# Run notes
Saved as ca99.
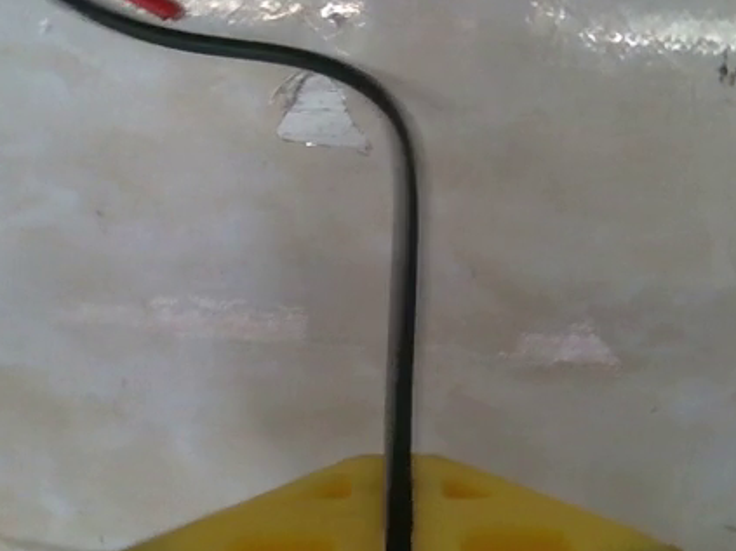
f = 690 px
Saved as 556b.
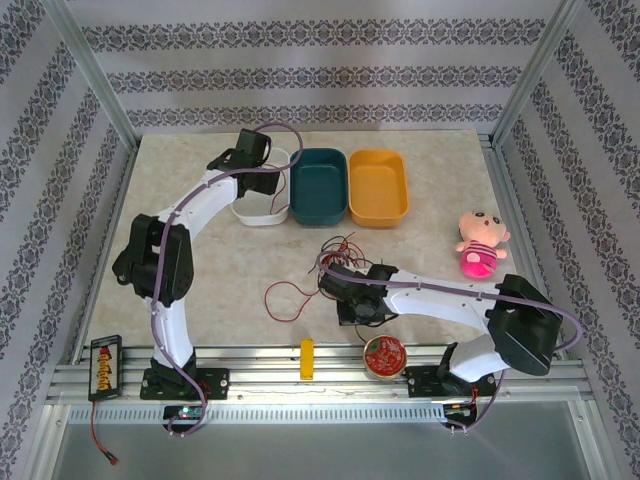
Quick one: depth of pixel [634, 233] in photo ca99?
Estimated at 4.6 in.
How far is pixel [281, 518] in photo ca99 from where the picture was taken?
It's roughly 2.9 in from the lens.
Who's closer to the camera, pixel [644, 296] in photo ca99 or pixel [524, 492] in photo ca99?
Pixel [524, 492] in photo ca99, I think.
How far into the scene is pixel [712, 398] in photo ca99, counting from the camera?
Around 5.0 in.
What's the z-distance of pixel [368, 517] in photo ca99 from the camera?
2.9 in from the camera.
